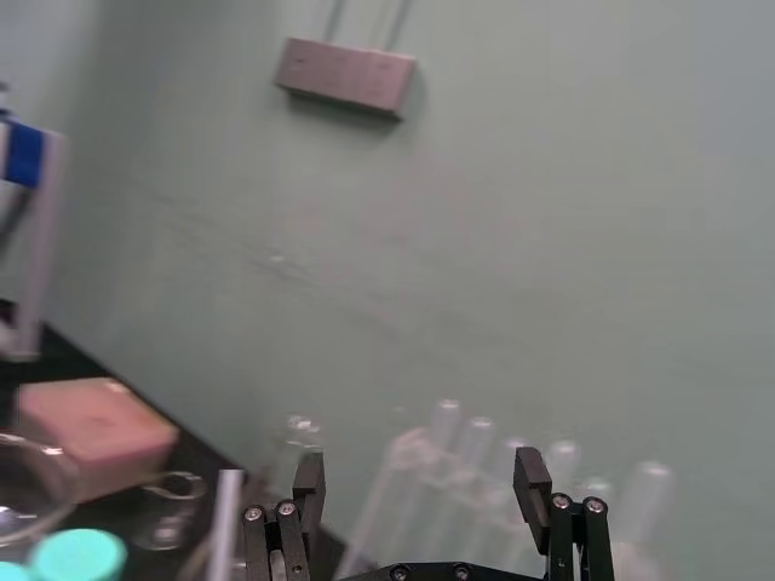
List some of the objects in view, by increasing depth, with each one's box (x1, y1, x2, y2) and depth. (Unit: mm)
1. turquoise bottle cap: [30, 529, 126, 581]; 206 mm
2. white plastic rod: [612, 462, 673, 543]; 246 mm
3. white plastic rod: [500, 441, 580, 571]; 255 mm
4. white plastic rod: [460, 438, 526, 563]; 277 mm
5. white plastic rod: [420, 418, 494, 560]; 285 mm
6. white plastic rod: [380, 399, 460, 563]; 294 mm
7. white plastic rod: [333, 453, 395, 580]; 296 mm
8. small clear glass object: [133, 472, 207, 551]; 379 mm
9. pink wall socket box: [18, 378, 178, 502]; 411 mm
10. white plastic rod: [15, 132, 68, 358]; 569 mm
11. white plastic rod: [369, 0, 412, 52]; 786 mm

